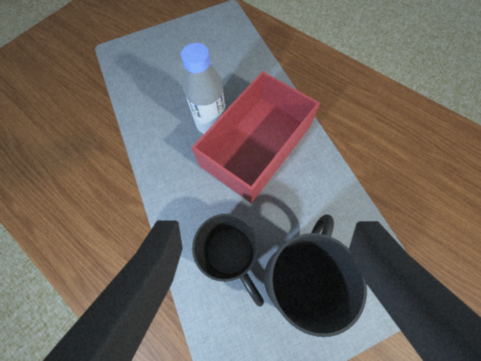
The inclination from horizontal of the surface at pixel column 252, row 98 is 90°.
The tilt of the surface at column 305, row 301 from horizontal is 0°.
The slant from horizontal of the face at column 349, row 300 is 90°.
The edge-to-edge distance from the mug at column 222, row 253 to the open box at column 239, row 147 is 1.4 inches.
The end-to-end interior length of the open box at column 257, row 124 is 6.0 inches.
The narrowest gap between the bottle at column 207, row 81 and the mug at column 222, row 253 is 5.4 inches.
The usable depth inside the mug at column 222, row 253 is 2.3 inches.
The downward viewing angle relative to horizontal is 69°.
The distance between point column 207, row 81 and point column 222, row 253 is 8.5 inches.
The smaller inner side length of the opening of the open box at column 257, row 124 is 3.6 inches.
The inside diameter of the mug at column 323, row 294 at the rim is 3.2 inches.
